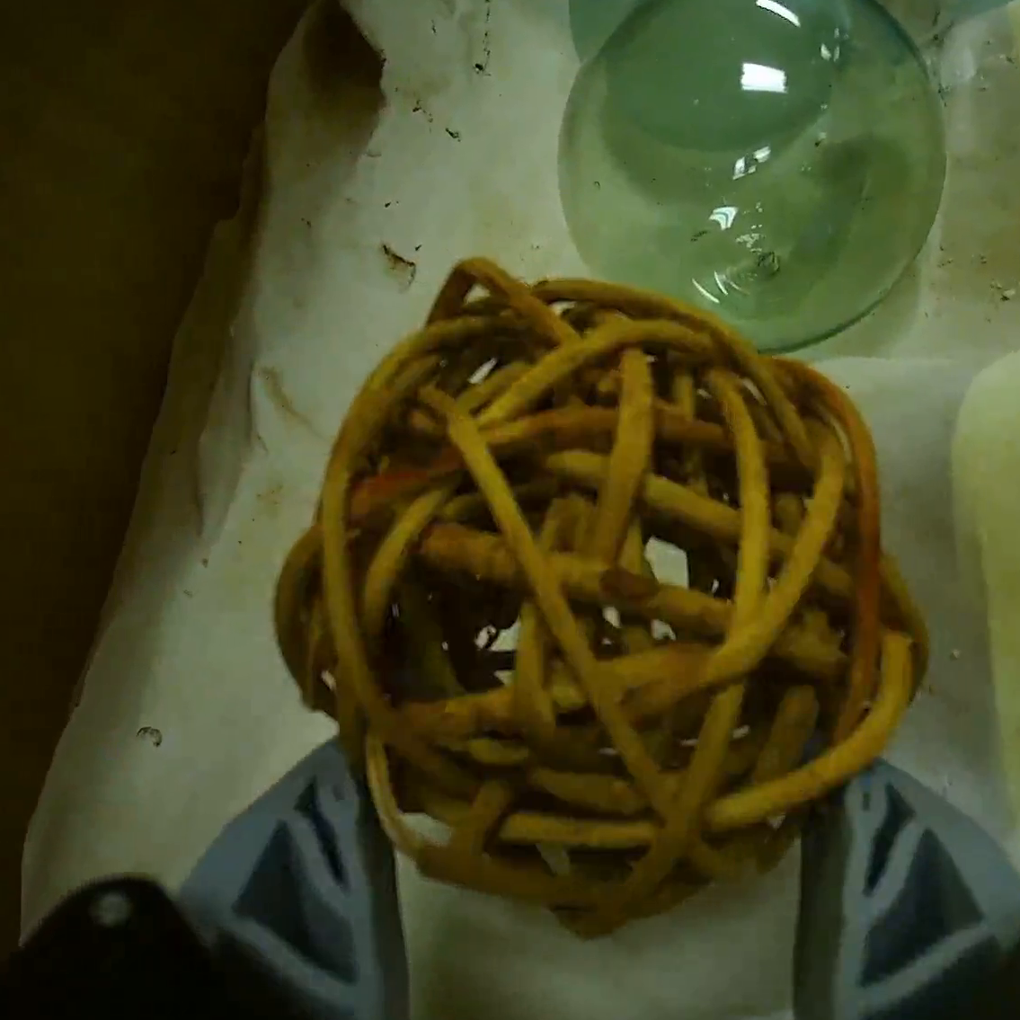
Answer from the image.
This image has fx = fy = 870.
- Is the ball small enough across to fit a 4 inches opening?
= yes
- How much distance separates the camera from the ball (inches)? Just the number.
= 3.5
